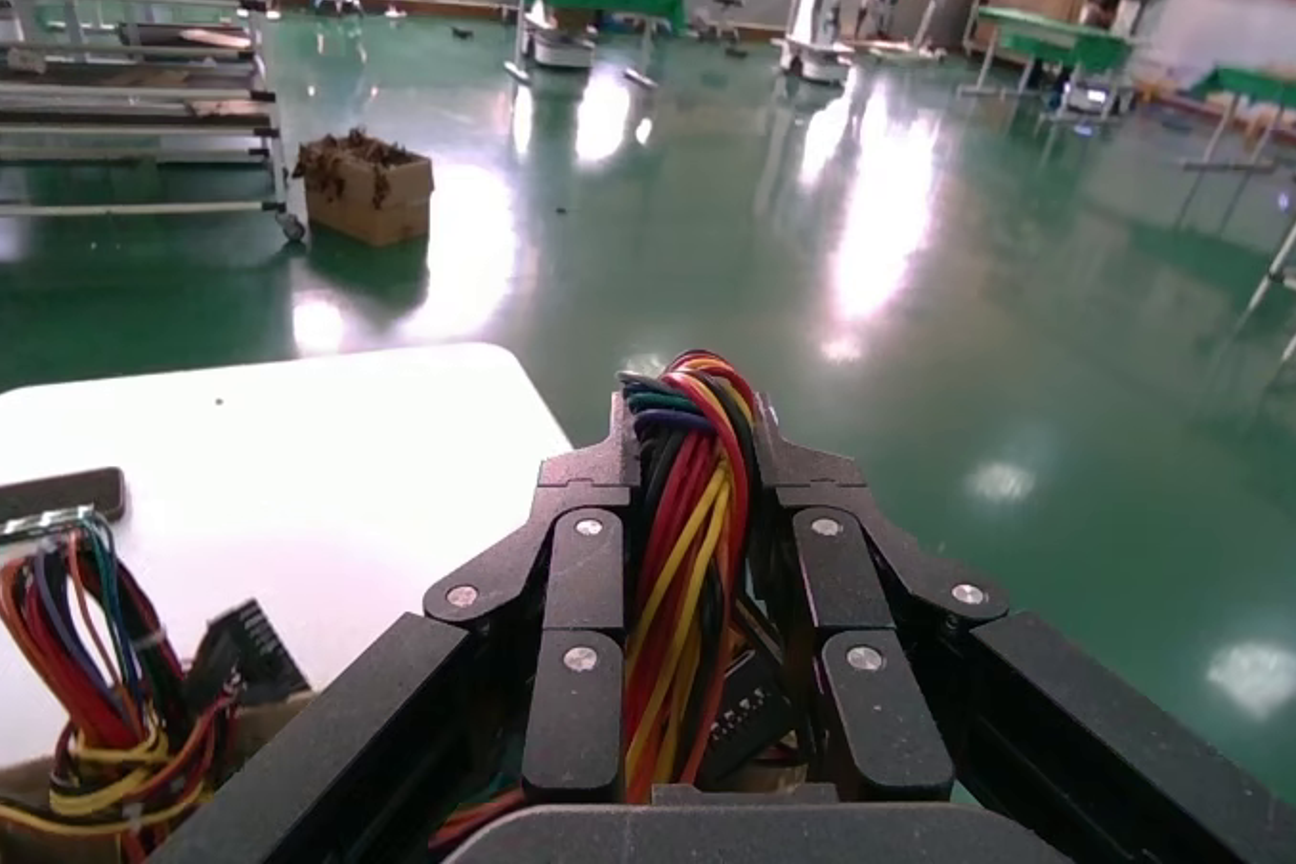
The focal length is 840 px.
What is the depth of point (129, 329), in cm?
231.4
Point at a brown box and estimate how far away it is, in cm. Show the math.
Position in the image: (366, 195)
Endpoints: (300, 168), (429, 211)
Size in pixels = sqrt((429 - 300)^2 + (211 - 168)^2) = 136 px
Real size: about 47.1 cm
Depth = focal length * real size / size in pixels = 840 * 47.1 / 136 = 290.9 cm
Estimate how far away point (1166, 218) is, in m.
4.983
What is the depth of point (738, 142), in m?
4.938
